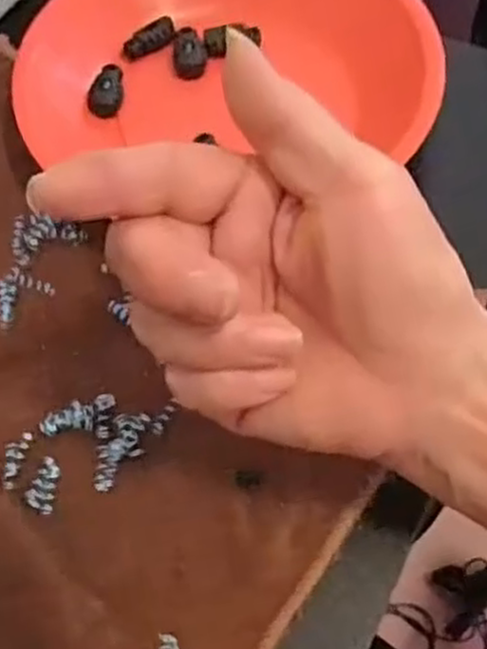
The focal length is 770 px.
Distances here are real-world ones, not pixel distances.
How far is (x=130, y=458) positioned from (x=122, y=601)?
55mm

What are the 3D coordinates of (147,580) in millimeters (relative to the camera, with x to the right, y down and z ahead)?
(-35, 95, 274)

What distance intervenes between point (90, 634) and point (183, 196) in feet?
0.51

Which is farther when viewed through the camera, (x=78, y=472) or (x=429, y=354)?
(x=78, y=472)

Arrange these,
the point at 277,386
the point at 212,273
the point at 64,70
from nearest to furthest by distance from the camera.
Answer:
the point at 212,273 → the point at 277,386 → the point at 64,70

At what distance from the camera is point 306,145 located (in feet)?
0.72

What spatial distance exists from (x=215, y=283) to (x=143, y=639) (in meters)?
0.14

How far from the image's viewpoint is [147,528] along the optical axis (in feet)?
0.93

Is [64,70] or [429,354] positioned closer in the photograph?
[429,354]

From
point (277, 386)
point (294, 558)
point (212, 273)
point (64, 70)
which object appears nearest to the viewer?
point (212, 273)

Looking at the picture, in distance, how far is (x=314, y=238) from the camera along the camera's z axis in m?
0.22

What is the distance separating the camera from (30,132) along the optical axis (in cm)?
35.6

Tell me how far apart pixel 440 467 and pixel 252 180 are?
106 mm

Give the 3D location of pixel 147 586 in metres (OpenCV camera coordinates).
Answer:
(-0.035, 0.097, 0.273)

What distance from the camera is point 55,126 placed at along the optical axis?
36.7 centimetres

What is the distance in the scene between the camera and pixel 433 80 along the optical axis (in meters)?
0.36

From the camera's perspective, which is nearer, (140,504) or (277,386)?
(277,386)

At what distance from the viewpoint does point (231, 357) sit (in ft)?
0.72

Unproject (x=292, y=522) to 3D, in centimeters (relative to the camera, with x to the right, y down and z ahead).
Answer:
(1.9, 7.6, 28.7)

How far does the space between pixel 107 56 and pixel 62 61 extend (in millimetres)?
26

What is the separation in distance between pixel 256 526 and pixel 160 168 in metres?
0.14

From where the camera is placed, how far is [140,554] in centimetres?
27.9

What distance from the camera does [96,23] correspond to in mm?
398
